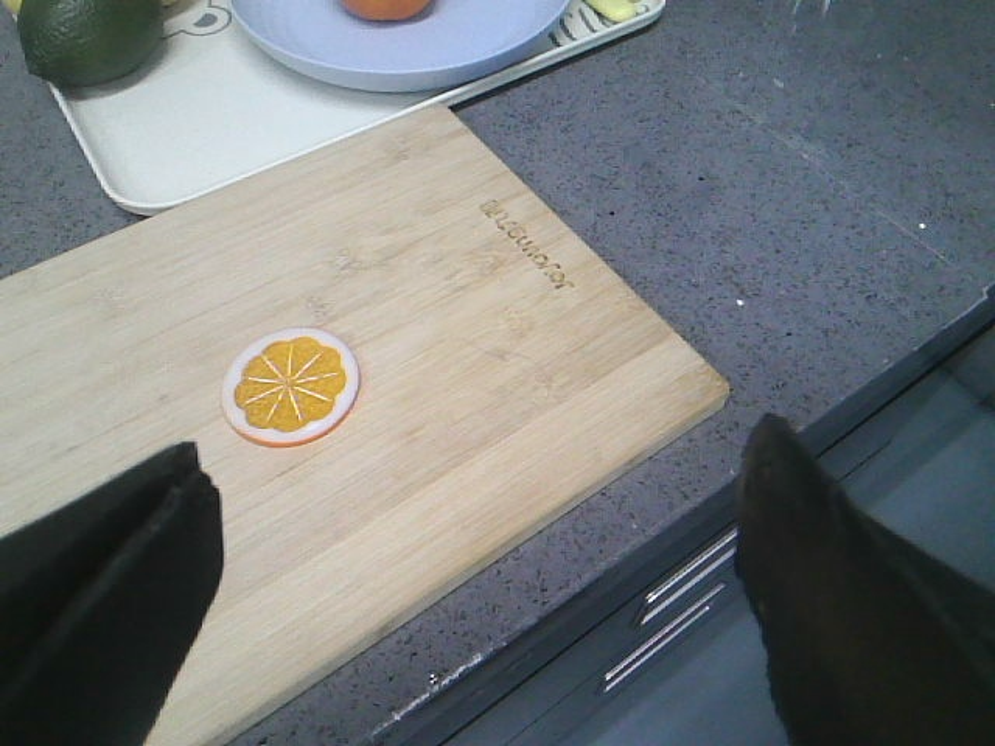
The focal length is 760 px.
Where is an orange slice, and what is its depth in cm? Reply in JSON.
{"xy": [291, 384], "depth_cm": 32.6}
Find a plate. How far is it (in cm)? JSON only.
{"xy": [460, 39], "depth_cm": 49.8}
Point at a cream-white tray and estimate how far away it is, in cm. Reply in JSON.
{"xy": [212, 112], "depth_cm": 45.6}
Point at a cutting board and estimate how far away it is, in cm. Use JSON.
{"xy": [523, 379], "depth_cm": 33.3}
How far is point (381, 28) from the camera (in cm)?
50.6
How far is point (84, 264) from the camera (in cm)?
36.7
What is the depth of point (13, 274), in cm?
38.3
